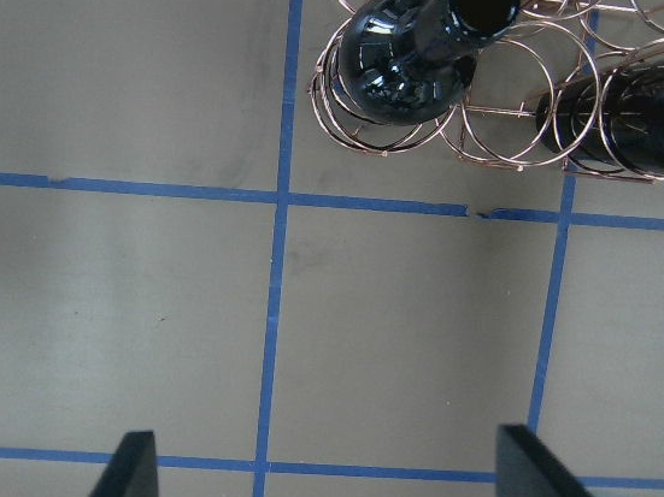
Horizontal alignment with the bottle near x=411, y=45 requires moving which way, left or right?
Right
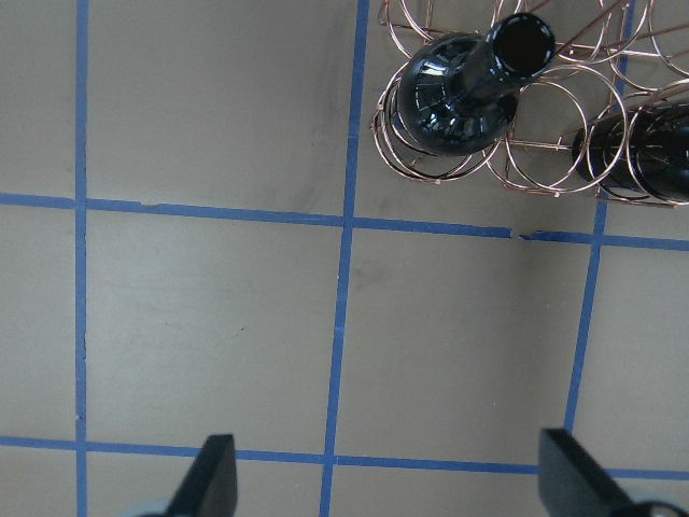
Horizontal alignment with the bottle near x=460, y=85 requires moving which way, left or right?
Right
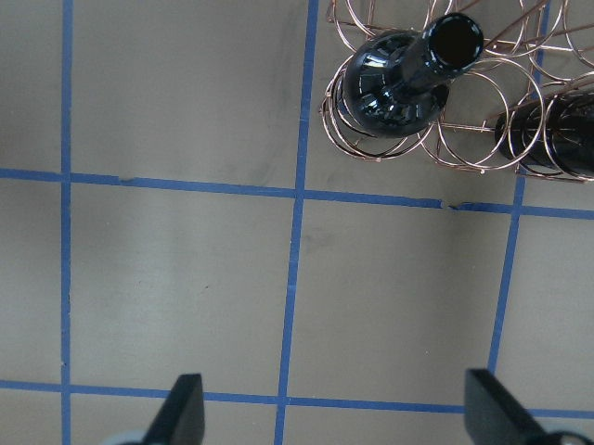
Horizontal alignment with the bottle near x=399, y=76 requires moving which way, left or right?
Right
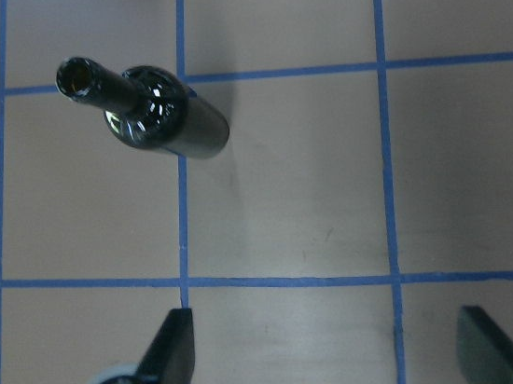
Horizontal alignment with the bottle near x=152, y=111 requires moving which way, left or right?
Left
